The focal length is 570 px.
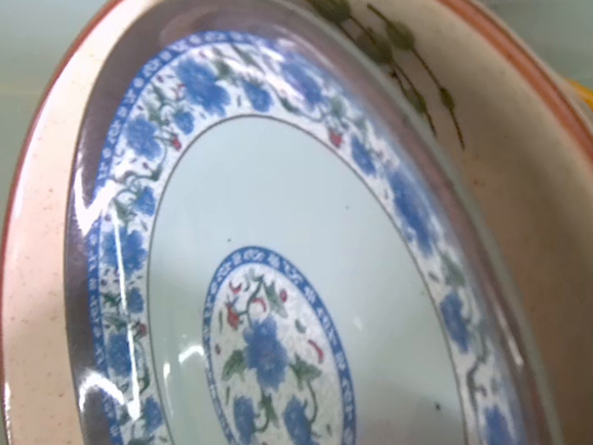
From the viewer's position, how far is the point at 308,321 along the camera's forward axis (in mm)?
123

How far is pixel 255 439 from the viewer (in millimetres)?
139

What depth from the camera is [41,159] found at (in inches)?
6.36

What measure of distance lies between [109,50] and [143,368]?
7.9 centimetres

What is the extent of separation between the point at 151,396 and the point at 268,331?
0.050 metres

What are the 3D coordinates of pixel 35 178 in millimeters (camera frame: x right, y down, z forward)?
(-66, -11, 165)

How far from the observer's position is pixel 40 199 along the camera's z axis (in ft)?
0.551

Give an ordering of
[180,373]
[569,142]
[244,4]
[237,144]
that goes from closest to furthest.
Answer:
[569,142], [244,4], [237,144], [180,373]

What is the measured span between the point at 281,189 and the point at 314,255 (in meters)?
0.014

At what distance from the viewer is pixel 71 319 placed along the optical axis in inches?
6.86

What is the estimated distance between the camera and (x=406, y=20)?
8.1cm

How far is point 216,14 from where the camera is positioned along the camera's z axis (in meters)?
0.106

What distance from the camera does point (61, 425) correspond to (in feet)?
0.571

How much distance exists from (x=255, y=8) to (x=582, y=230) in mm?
63

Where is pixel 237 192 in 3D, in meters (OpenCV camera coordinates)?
(-0.012, -0.006, 0.130)

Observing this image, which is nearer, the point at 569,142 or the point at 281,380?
the point at 569,142

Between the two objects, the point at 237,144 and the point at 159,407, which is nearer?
the point at 237,144
